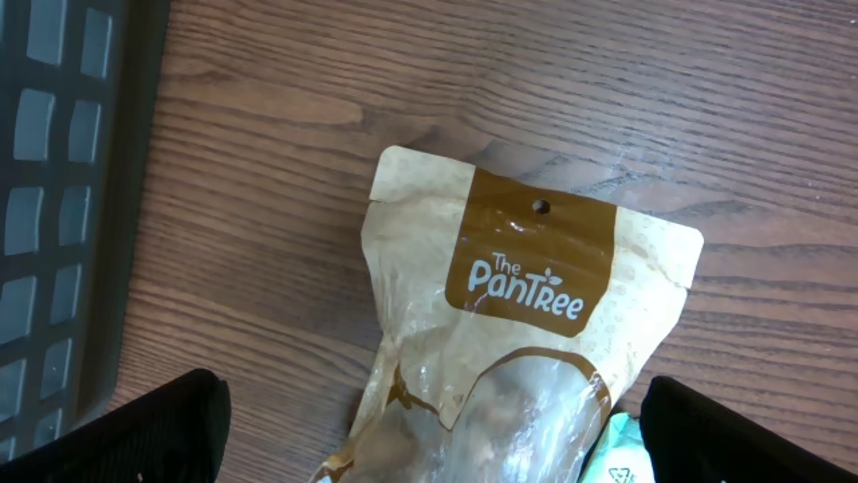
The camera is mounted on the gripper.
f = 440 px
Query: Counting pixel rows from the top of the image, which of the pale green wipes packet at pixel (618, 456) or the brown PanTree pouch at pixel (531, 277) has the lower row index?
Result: the brown PanTree pouch
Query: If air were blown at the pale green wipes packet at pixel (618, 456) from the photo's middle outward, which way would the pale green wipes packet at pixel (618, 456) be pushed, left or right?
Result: right
